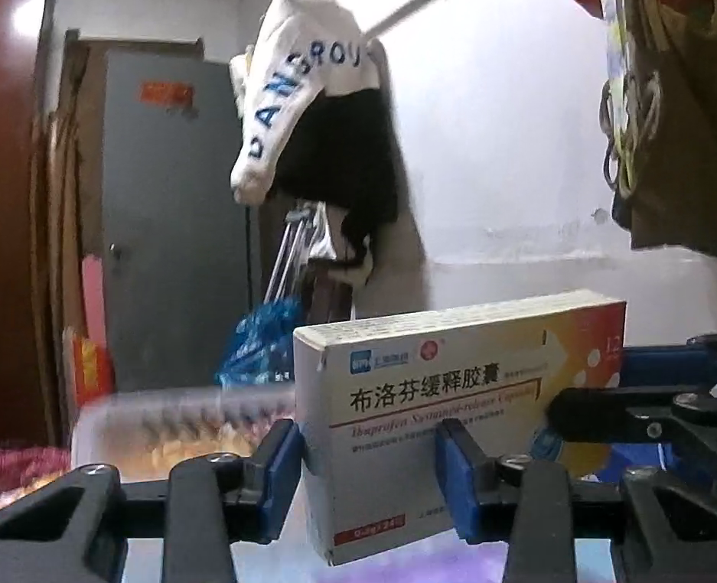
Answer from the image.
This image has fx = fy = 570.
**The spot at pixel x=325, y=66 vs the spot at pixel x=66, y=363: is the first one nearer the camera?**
Yep

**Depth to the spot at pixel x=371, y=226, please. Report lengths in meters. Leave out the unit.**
1.60

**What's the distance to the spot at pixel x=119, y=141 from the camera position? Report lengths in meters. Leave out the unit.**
2.55

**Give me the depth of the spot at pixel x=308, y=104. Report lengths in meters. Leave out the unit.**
1.35

